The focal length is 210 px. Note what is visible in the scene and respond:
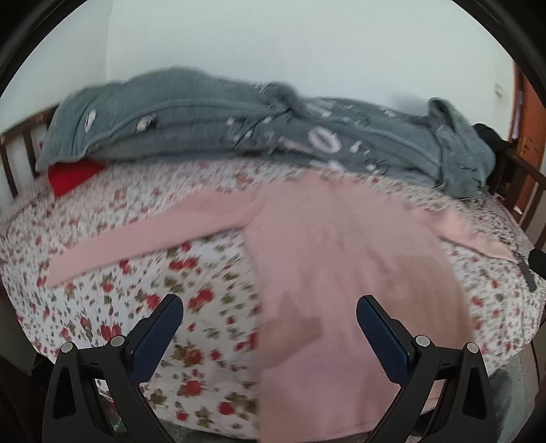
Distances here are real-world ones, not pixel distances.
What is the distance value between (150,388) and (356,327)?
0.788 feet

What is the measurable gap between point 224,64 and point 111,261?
0.854 m

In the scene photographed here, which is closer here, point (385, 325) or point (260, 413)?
point (385, 325)

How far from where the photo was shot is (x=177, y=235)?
0.307 meters

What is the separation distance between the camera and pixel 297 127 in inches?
20.15

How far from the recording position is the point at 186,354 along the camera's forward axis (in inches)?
7.37

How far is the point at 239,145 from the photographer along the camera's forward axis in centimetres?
54.7

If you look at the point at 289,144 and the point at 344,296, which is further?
the point at 289,144

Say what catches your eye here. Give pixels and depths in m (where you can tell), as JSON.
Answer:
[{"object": "pink knit sweater", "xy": [341, 259], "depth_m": 0.284}, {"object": "floral bed sheet", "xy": [137, 290], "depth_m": 0.226}, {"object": "red pillow", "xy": [72, 176]}]

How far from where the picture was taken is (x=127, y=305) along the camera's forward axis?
20.9 cm

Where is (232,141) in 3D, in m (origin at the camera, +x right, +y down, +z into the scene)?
(-0.102, -0.264, 0.534)

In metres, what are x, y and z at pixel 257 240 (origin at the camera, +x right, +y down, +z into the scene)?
(-0.018, 0.005, 0.311)

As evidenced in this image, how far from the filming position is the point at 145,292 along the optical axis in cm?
22.5

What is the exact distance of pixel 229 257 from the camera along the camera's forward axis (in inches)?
11.04

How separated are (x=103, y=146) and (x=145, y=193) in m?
0.292

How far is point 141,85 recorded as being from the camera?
1.445 ft

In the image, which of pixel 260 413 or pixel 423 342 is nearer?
pixel 423 342

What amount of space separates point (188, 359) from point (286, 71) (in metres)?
0.954
